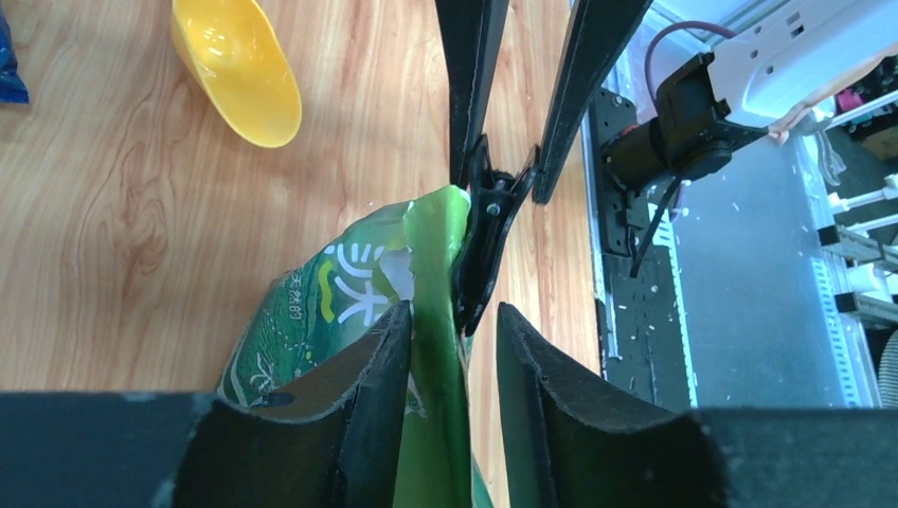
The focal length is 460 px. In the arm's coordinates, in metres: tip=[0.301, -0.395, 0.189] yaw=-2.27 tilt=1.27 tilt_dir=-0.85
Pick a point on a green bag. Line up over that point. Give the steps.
Green bag: pixel (384, 265)
Spot straight below the gripper: (452, 311)
Gap right in the picture ≈ -0.017 m
Gap up in the picture ≈ 0.020 m
Picture right, in the arm's axes = (cos(yaw), sin(yaw)) = (cos(-2.27), sin(-2.27)) = (-0.644, -0.765)
Picture up, in the arm's axes = (-sin(yaw), cos(yaw)) = (0.765, -0.644)
Move = gap right · picture right + gap up · picture up = -0.017 · (-0.644, -0.765) + 0.020 · (0.765, -0.644) = (0.026, 0.000) m
Target = tip + move = (0.301, -0.395) + (0.026, 0.000) = (0.327, -0.395) m
Distance to move = √(0.026² + 0.000²) = 0.026 m
Lined up to begin with (within 0.02 m)? 0.026 ≥ 0.02, so no
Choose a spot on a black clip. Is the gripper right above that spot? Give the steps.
Black clip: pixel (500, 191)
Spot straight below the gripper: (452, 311)
Gap right in the picture ≈ 0.009 m
Gap up in the picture ≈ 0.039 m
Picture right, in the arm's axes = (cos(yaw), sin(yaw)) = (cos(-2.27), sin(-2.27)) = (-0.644, -0.765)
Picture up, in the arm's axes = (-sin(yaw), cos(yaw)) = (0.765, -0.644)
Move = gap right · picture right + gap up · picture up = 0.009 · (-0.644, -0.765) + 0.039 · (0.765, -0.644) = (0.024, -0.032) m
Target = tip + move = (0.301, -0.395) + (0.024, -0.032) = (0.325, -0.427) m
Distance to move = √(0.024² + (-0.032)²) = 0.040 m
Lined up (within 0.02 m)? 0.040 ≥ 0.02, so no
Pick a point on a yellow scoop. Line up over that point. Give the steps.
Yellow scoop: pixel (222, 34)
Spot straight below the gripper: (452, 311)
Gap right in the picture ≈ -0.099 m
Gap up in the picture ≈ 0.205 m
Picture right, in the arm's axes = (cos(yaw), sin(yaw)) = (cos(-2.27), sin(-2.27)) = (-0.644, -0.765)
Picture up, in the arm's axes = (-sin(yaw), cos(yaw)) = (0.765, -0.644)
Move = gap right · picture right + gap up · picture up = -0.099 · (-0.644, -0.765) + 0.205 · (0.765, -0.644) = (0.221, -0.056) m
Target = tip + move = (0.301, -0.395) + (0.221, -0.056) = (0.522, -0.451) m
Distance to move = √(0.221² + (-0.056)²) = 0.228 m
Lined up to begin with (within 0.02 m)? 0.228 ≥ 0.02, so no
